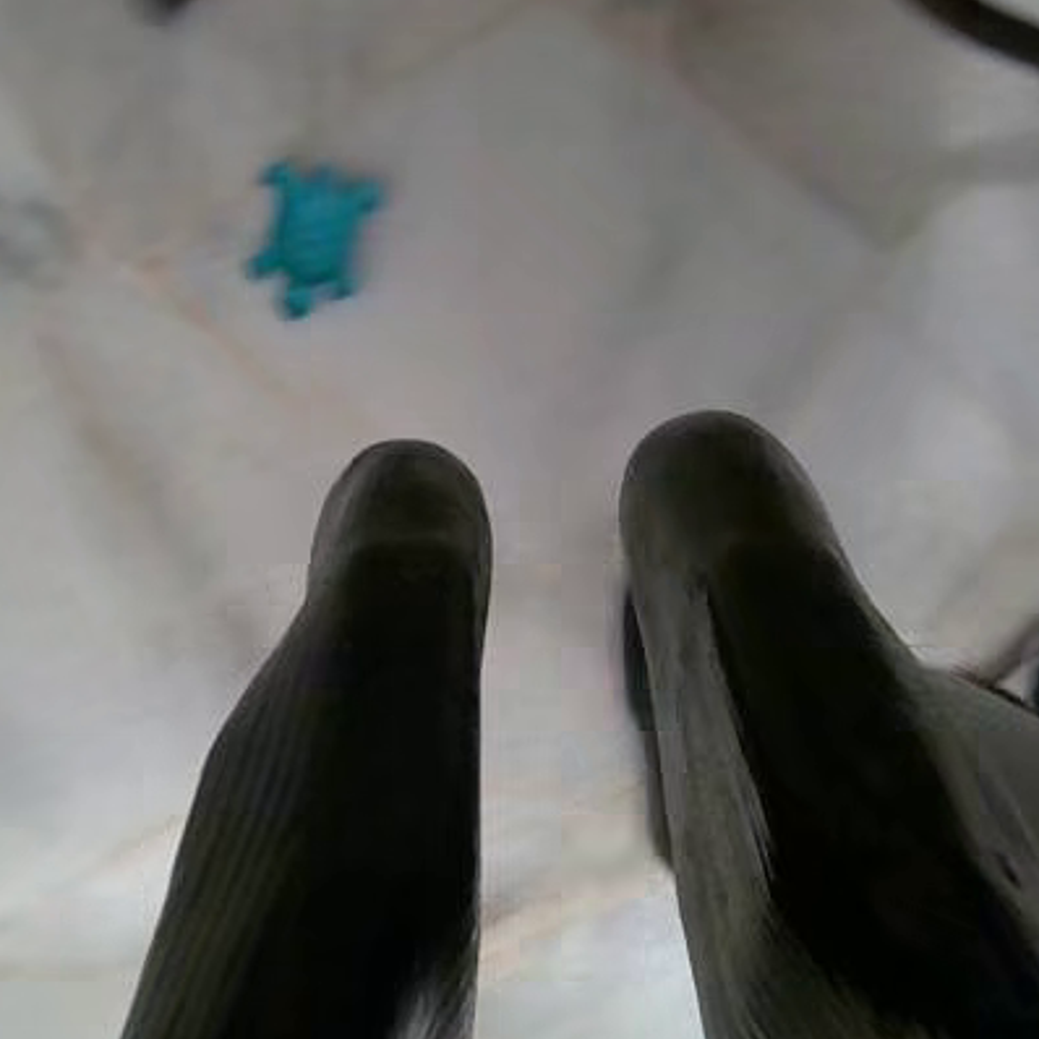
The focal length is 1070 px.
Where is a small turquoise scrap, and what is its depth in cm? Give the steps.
Pixel: (311, 236)
Edge pixels: (286, 319), (328, 166)
Size in pixels = √((328 − 286)² + (319 − 166)²) = 159 px
True size ≈ 9.5 cm
Depth = focal length × true size ÷ size in pixels = 1070 × 9.5 ÷ 159 = 63.9 cm
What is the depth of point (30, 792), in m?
0.644
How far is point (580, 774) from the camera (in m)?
0.624
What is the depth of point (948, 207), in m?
0.617
